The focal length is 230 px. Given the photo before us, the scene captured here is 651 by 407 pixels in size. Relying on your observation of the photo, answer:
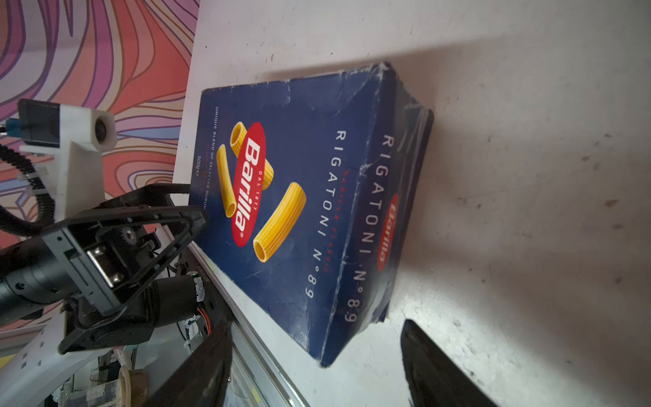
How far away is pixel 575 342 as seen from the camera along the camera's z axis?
10.3 centimetres

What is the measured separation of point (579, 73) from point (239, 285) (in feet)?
0.720

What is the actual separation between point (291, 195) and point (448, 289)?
109 mm

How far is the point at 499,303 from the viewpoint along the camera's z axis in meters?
0.122

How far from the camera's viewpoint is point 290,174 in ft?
0.444

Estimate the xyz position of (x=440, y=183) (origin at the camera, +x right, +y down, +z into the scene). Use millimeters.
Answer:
(81, -11, 144)

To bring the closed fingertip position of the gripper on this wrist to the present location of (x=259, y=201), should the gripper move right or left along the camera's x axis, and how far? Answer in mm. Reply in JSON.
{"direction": "left", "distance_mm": 36}

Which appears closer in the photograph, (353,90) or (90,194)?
(353,90)

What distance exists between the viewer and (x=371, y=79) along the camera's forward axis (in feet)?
0.322

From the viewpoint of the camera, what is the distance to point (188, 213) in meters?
0.170

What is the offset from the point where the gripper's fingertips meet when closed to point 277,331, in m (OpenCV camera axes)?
(-0.036, 0.078, 0.148)

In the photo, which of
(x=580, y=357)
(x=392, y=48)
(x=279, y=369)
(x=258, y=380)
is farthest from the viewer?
(x=258, y=380)

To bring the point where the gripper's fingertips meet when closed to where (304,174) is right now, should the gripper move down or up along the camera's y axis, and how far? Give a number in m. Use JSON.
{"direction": "up", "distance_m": 0.065}

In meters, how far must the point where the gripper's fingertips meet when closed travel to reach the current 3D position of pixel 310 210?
0.055

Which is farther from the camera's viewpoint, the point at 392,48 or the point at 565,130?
the point at 392,48

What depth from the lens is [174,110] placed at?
1.767ft

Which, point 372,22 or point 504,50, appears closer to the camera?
point 504,50

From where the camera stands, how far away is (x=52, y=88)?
0.408m

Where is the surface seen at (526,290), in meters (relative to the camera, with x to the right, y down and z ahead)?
(0.108, 0.042, 0.115)

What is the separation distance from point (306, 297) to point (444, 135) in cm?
12.5

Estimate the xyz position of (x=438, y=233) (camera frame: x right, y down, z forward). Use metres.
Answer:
(0.079, 0.018, 0.143)

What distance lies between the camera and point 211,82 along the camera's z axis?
1.295 feet

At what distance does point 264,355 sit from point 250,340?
33mm

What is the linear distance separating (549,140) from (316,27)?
0.686 feet

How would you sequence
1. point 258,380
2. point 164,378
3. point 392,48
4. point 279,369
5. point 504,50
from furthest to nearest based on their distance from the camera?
point 164,378 → point 258,380 → point 279,369 → point 392,48 → point 504,50

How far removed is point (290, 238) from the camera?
0.134 metres

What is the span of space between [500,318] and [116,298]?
23.5cm
